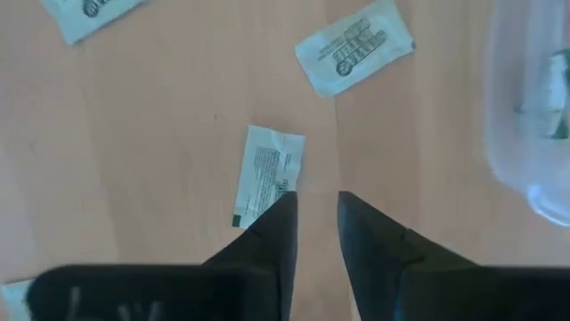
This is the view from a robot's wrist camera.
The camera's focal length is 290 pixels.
the surface at column 479, row 33 observed depth (centimetres) = 16
sensor-to-surface at column 217, row 26 distance (centimetres) = 15
estimated depth of the surface at column 321, row 134 (centimetres) = 16
the surface at column 215, row 82 distance from viewpoint (centimetres) = 15
the surface at column 403, row 15 depth (from camera) (centimetres) = 15
depth reading for the surface at column 292, row 105 (centimetres) = 16
